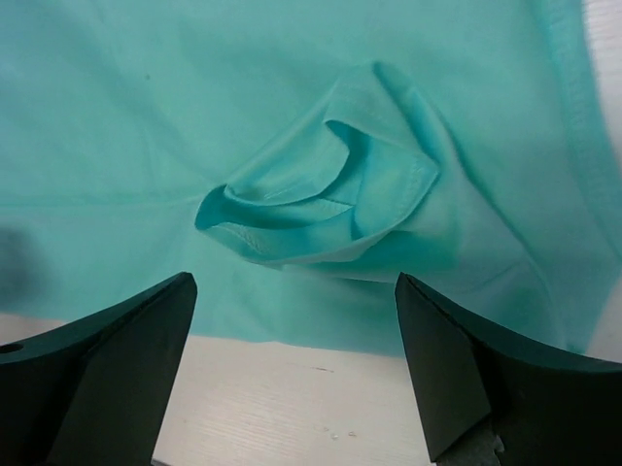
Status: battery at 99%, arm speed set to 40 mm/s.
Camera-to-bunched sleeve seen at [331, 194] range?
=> roughly 20.9 cm
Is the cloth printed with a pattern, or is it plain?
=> plain, no print
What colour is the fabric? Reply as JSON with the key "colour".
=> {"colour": "turquoise"}
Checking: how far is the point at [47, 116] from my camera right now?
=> roughly 30.1 cm
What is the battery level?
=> The battery level is 99%.
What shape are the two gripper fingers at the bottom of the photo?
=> tapered, like wedges
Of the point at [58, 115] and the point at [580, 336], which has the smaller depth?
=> the point at [580, 336]
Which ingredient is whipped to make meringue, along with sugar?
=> egg whites
